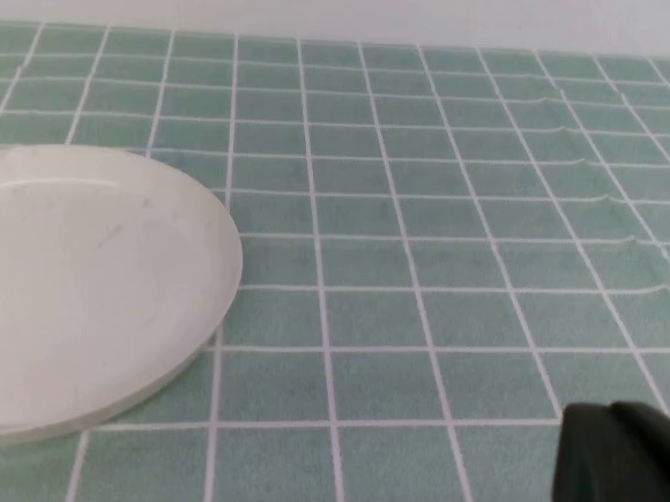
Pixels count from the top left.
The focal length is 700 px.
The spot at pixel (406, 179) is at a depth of 434 millimetres.
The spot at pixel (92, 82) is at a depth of 479 millimetres.
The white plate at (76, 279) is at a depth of 338 millimetres.
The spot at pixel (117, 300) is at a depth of 330 millimetres.
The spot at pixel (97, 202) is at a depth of 382 millimetres.
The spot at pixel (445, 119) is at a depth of 490 millimetres.
